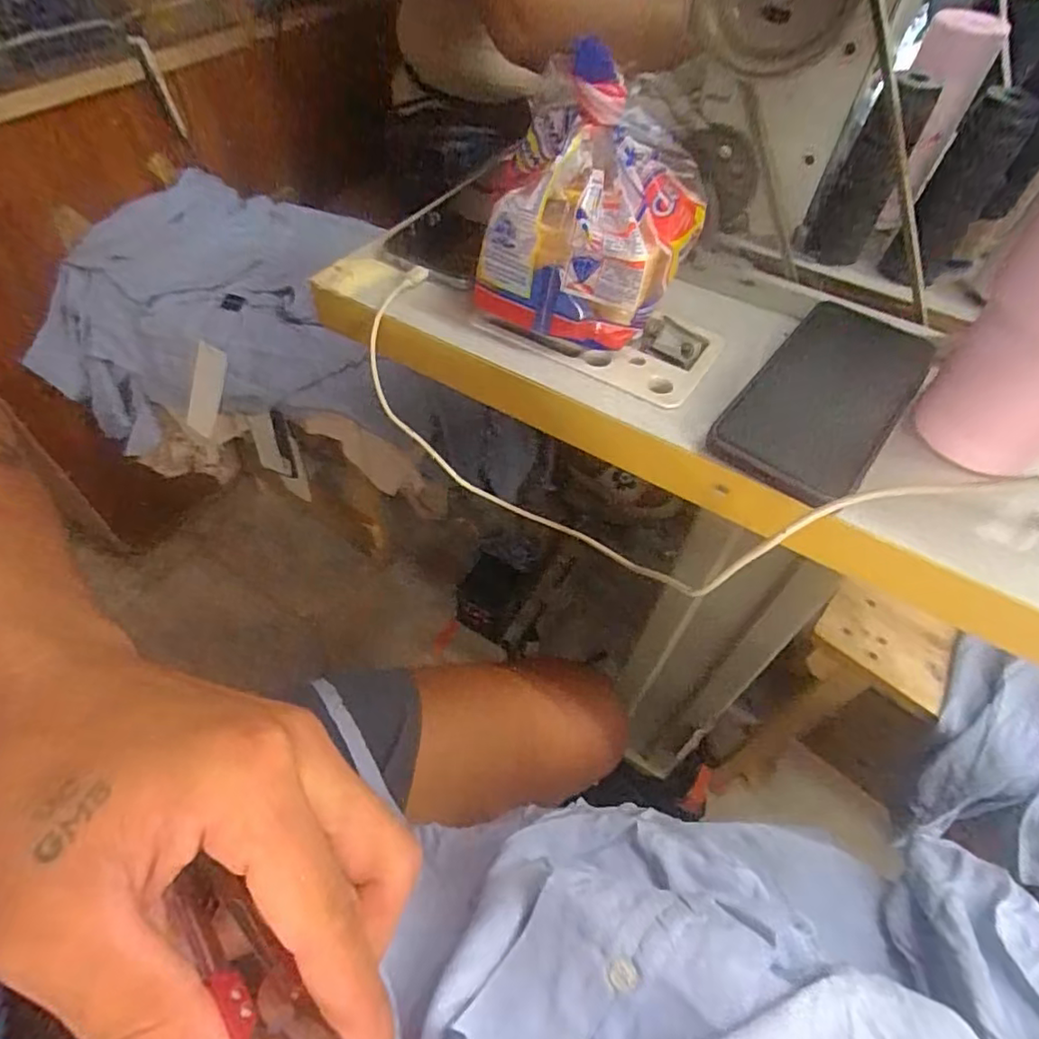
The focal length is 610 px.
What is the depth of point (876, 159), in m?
0.410
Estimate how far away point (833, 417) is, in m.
0.347
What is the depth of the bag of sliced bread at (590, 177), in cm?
36.9
